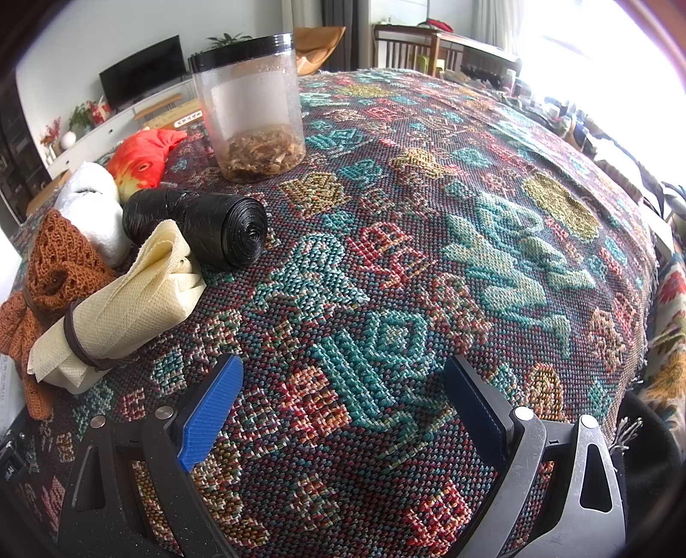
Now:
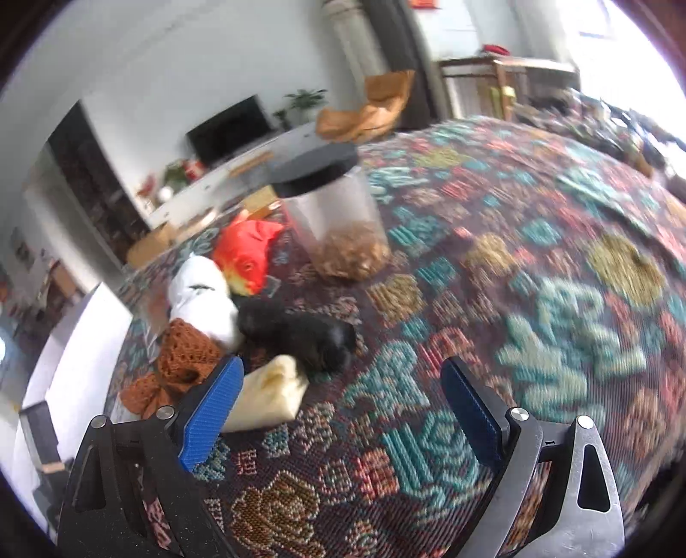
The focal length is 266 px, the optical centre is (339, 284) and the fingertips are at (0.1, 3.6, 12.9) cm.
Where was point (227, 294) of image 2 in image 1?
[116, 198]
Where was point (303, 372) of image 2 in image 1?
[198, 274]
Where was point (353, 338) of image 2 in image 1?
[264, 227]
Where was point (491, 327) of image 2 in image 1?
[430, 222]
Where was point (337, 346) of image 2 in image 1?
[246, 229]
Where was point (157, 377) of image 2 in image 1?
[24, 294]
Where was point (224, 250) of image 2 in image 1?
[119, 156]
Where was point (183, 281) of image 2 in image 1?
[70, 187]
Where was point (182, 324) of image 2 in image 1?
[57, 216]
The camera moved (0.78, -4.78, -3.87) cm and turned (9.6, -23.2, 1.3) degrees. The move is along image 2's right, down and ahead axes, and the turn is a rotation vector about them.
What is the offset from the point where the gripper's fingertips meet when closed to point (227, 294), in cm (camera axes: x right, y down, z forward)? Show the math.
In image 1: (116, 198)
Lens distortion: too large to triangulate
Estimated depth ≈ 27.2 cm
Right of the camera ≈ -12.2 cm
Down from the camera ≈ 1.1 cm
From the fingertips = (right, down, depth) - fingertips = (-12.2, 1.1, 27.2) - (0.1, 3.6, 12.9) = (-12.3, -2.5, 14.3) cm
Between the fingers? no
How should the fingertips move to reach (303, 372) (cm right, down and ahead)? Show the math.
In image 1: (198, 274)
Lens distortion: too large to triangulate
Estimated depth ≈ 18.7 cm
Right of the camera ≈ -2.6 cm
Down from the camera ≈ 6.5 cm
From the fingertips = (right, down, depth) - fingertips = (-2.6, 6.5, 18.7) - (0.1, 3.6, 12.9) = (-2.7, 2.9, 5.8) cm
Between the fingers? no
